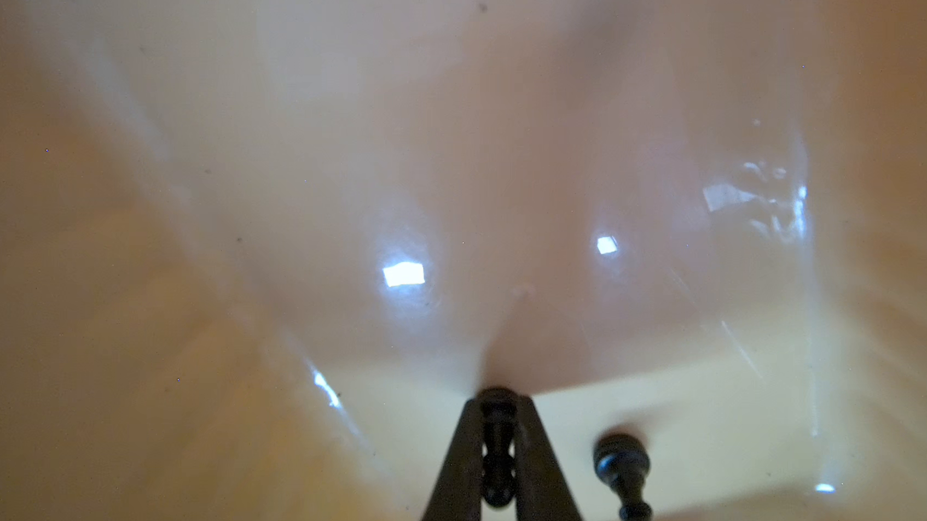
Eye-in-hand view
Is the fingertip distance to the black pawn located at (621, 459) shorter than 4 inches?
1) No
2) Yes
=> 2
